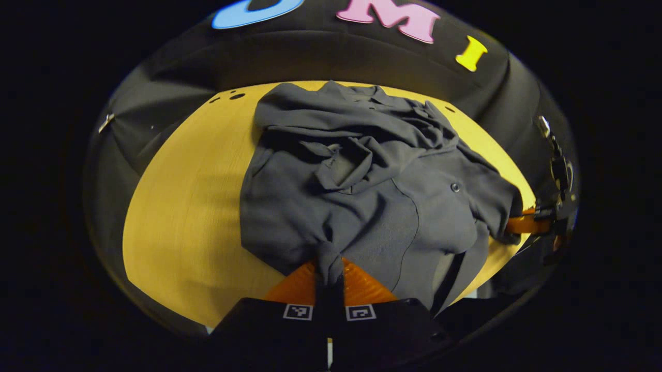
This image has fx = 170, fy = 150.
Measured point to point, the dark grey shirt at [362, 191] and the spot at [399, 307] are 13.8cm apart.
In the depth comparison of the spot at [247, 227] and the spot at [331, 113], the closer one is the spot at [247, 227].
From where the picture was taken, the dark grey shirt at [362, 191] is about 17.9cm away.
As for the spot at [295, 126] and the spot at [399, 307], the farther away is the spot at [295, 126].
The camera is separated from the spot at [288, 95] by 22.8cm.
